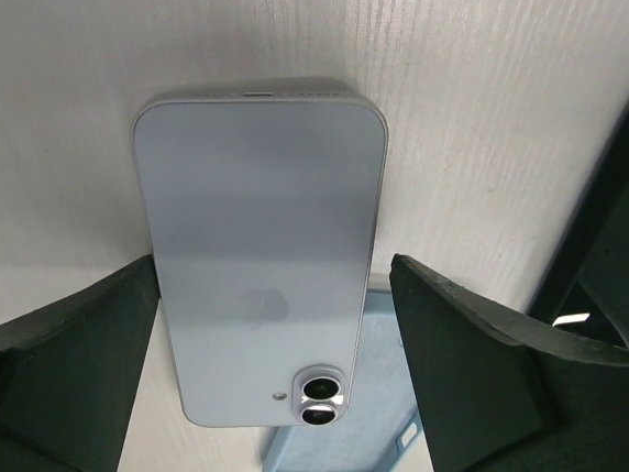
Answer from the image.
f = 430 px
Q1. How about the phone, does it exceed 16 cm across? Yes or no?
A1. no

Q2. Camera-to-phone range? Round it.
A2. 12 cm

